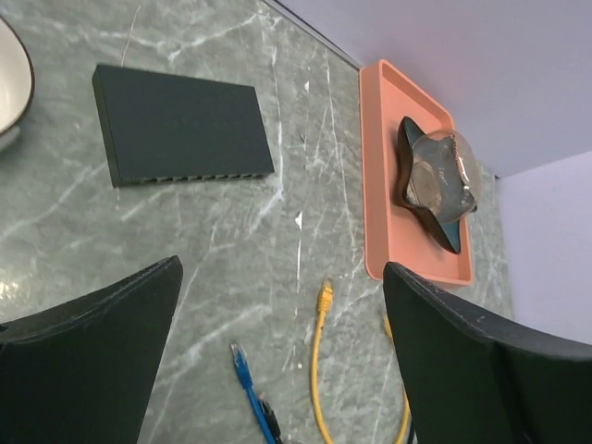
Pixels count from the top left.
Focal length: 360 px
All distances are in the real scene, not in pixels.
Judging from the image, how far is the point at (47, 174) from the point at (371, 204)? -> about 37.6 cm
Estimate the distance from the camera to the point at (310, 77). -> about 50.4 cm
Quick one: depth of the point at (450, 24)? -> about 51.8 cm
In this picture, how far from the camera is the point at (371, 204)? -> about 50.6 cm
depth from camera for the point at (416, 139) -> about 54.5 cm
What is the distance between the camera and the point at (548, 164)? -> about 82.1 cm
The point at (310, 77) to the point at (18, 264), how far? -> about 40.6 cm
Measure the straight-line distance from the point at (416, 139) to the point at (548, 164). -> about 48.4 cm
